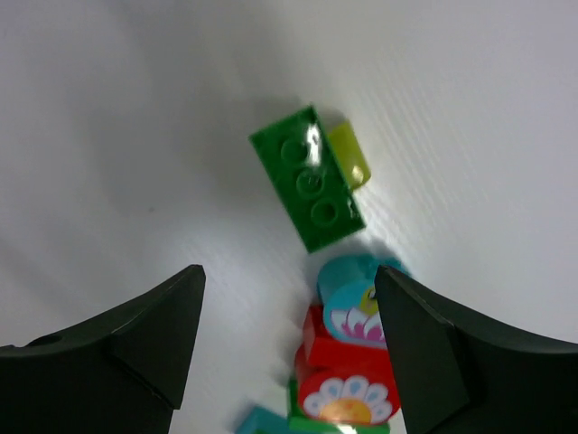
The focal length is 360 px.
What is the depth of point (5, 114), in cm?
17.3
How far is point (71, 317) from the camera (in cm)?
21.1
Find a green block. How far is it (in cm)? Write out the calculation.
Position in the image: (293, 149)
Edge pixels: (280, 120), (338, 238)
Span in pixels = √((338 − 280)² + (238 − 120)²) = 131 px
Physical span ≈ 6.3 cm
Depth = focal length × physical span ÷ span in pixels = 360 × 6.3 ÷ 131 = 17.3 cm
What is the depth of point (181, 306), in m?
0.120
